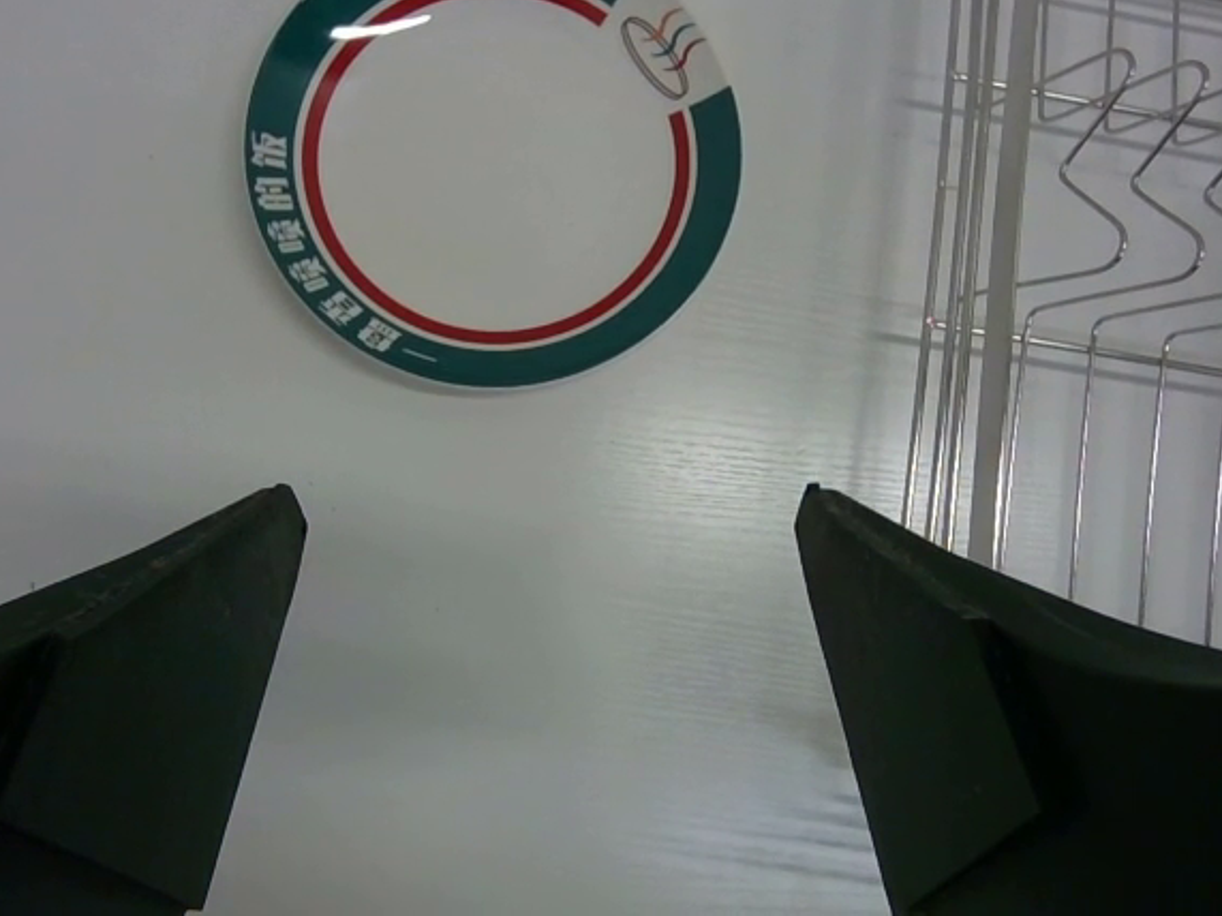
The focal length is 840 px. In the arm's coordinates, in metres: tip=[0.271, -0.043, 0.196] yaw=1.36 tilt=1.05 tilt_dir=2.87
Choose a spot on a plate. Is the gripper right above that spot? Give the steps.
Plate: at (493, 146)
Where the gripper would land: (521, 531)
Offset right in the picture ≈ -0.012 m
Offset up in the picture ≈ 0.159 m
Picture right, in the arm's axes = (cos(yaw), sin(yaw)) = (cos(1.36), sin(1.36)) = (0.209, 0.978)
Picture up, in the arm's axes = (-sin(yaw), cos(yaw)) = (-0.978, 0.209)
Move = offset right × picture right + offset up × picture up = -0.012 × (0.209, 0.978) + 0.159 × (-0.978, 0.209) = (-0.158, 0.021) m
Goal = tip + move = (0.271, -0.043) + (-0.158, 0.021) = (0.113, -0.022) m
Distance to move = √((-0.158)² + 0.021²) = 0.159 m
Lined up (within 0.02 m)? 0.159 ≥ 0.02, so no
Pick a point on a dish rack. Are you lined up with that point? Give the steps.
Dish rack: at (1086, 444)
Where the gripper would land: (521, 531)
Offset right in the picture ≈ 0.242 m
Offset up in the picture ≈ 0.034 m
Picture right, in the arm's axes = (cos(yaw), sin(yaw)) = (cos(1.36), sin(1.36)) = (0.209, 0.978)
Picture up, in the arm's axes = (-sin(yaw), cos(yaw)) = (-0.978, 0.209)
Move = offset right × picture right + offset up × picture up = 0.242 × (0.209, 0.978) + 0.034 × (-0.978, 0.209) = (0.017, 0.244) m
Goal = tip + move = (0.271, -0.043) + (0.017, 0.244) = (0.288, 0.201) m
Distance to move = √(0.017² + 0.244²) = 0.245 m
Lined up (within 0.02 m)? 0.245 ≥ 0.02, so no
